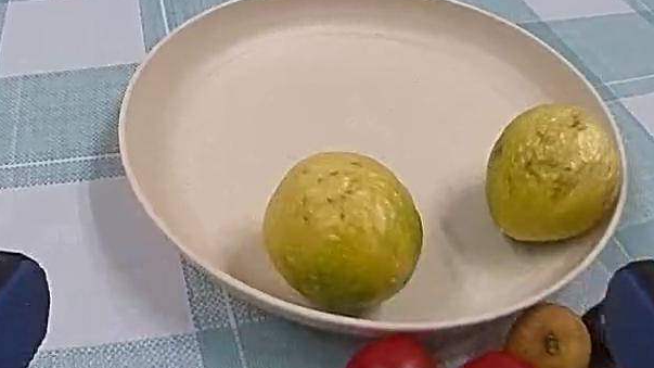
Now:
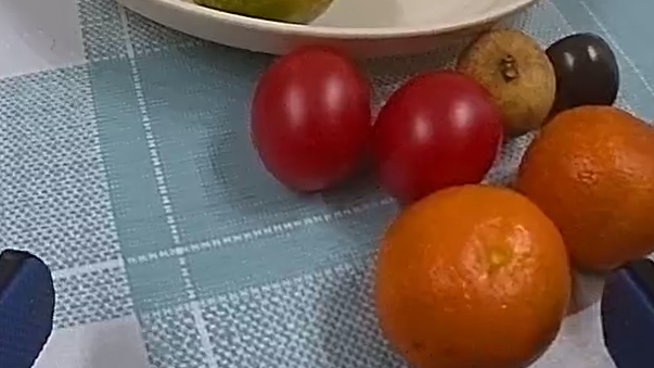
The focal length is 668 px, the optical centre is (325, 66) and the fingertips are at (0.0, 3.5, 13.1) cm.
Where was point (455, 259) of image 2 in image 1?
out of view
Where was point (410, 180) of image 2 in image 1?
out of view
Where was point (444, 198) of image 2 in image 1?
out of view
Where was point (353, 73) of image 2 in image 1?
[424, 356]
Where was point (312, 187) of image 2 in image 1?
out of view
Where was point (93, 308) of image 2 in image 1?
out of view
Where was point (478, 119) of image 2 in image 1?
out of view
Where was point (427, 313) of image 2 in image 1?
out of view
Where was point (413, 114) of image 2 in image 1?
out of view
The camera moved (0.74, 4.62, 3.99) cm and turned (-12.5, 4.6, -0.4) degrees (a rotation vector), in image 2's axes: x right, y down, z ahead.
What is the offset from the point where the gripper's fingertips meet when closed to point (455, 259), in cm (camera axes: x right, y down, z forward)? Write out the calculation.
Same point in image 1: out of view, so can't triangulate
Depth by eye ≈ 13.2 cm
Right of the camera ≈ 2.7 cm
Down from the camera ≈ 4.0 cm
From the fingertips = (right, down, depth) − fingertips = (2.7, 4.0, 13.2) − (0.0, 3.5, 13.1) = (2.7, 0.5, 0.1) cm
Between the fingers? maybe
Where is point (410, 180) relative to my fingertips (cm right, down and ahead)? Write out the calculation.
Same point in image 1: out of view, so can't triangulate
Depth by eye ≈ 16.1 cm
Right of the camera = (x − centre x) × depth / focal length = (410 − 325) × 16.1 / 668 = 2.0 cm
Down from the camera = (y − centre y) × depth / focal length = (180 − 66) × 16.1 / 668 = 2.7 cm
From the fingertips = (right, down, depth) − fingertips = (2.0, 2.7, 16.1) − (0.0, 3.5, 13.1) = (2.0, -0.8, 3.0) cm
Between the fingers? no
